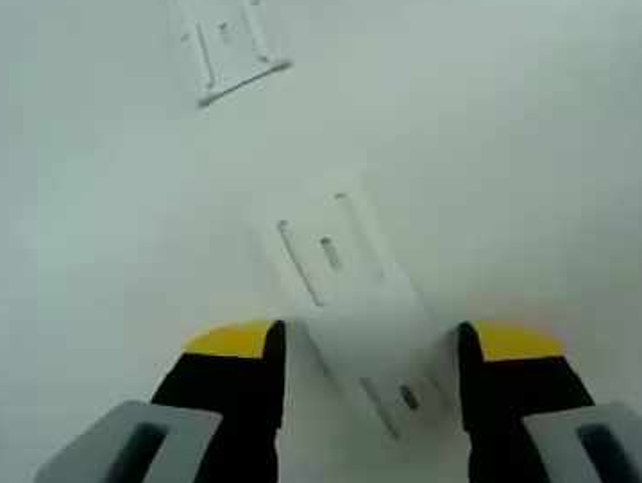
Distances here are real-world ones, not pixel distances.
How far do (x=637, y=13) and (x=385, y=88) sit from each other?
0.452 ft

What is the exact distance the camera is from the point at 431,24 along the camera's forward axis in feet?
0.407

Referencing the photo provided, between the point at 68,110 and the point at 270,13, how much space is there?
111 millimetres

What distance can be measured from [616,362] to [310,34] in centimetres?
18.4

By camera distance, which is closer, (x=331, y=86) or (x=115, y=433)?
(x=115, y=433)

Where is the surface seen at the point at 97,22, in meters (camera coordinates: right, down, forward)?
(-0.121, -0.104, 0.145)

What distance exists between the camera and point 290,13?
131 millimetres

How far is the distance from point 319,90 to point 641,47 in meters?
0.151

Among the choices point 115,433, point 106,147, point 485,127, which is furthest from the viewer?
point 106,147

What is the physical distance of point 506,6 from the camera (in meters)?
0.118

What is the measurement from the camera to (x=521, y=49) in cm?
11.9

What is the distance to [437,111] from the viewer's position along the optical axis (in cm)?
12.5

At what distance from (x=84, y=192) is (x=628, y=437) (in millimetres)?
198

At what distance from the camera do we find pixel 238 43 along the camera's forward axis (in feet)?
0.435

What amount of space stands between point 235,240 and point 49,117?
12.5cm

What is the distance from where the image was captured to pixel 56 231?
0.149 meters

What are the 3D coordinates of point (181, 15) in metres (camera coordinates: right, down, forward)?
(-0.065, -0.095, 0.136)

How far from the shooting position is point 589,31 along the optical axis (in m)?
0.112

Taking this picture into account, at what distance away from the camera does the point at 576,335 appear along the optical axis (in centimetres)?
11.7

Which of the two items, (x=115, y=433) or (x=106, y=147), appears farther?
(x=106, y=147)

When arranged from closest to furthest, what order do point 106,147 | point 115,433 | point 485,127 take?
1. point 115,433
2. point 485,127
3. point 106,147

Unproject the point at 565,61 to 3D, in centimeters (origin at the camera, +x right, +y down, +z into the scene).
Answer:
(9.9, -6.9, 11.5)

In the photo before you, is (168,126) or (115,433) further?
(168,126)
